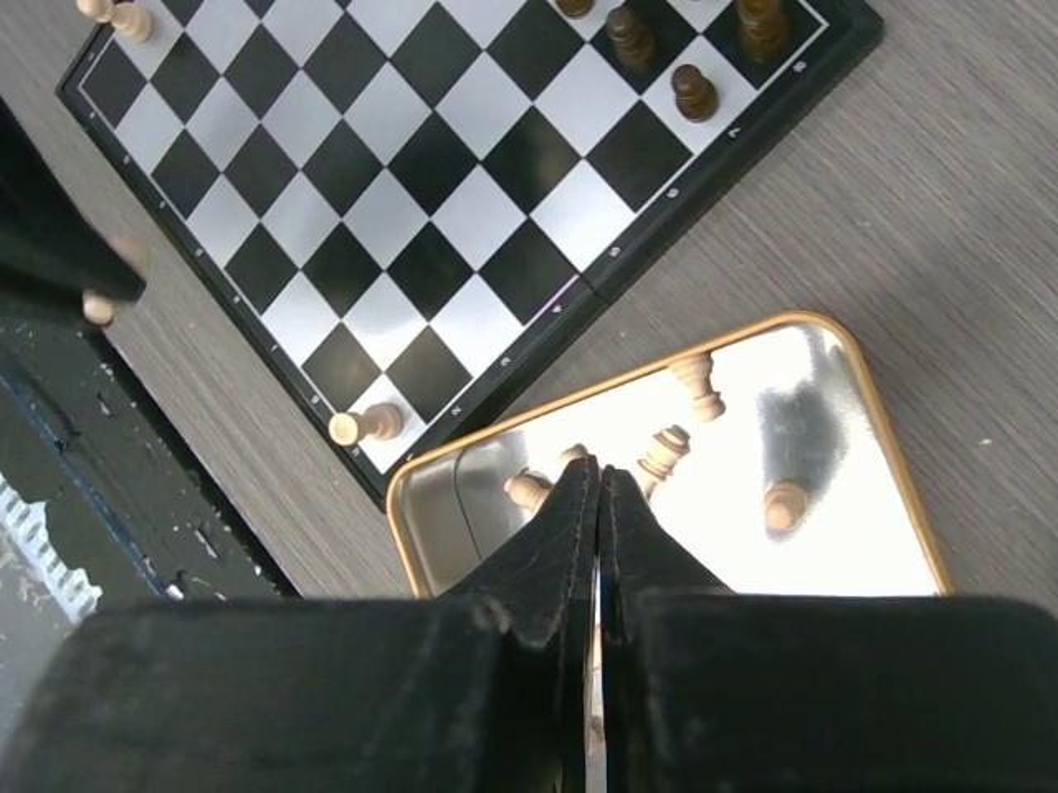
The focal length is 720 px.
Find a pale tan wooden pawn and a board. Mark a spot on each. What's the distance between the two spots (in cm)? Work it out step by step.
Pale tan wooden pawn: at (377, 425), depth ≈ 30.6 cm
Board: at (405, 164), depth ≈ 30.6 cm
Gap across the image ≈ 11.3 cm
Depth gap = 30.6 - 30.6 = 0.0 cm
Straight-line distance = sqrt(gap across the image^2 + depth gap^2) = sqrt(11.3^2 + 0.0^2) = 11.3 cm
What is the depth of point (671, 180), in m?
0.275
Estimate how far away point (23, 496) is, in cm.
40.5
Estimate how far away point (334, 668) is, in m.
0.032
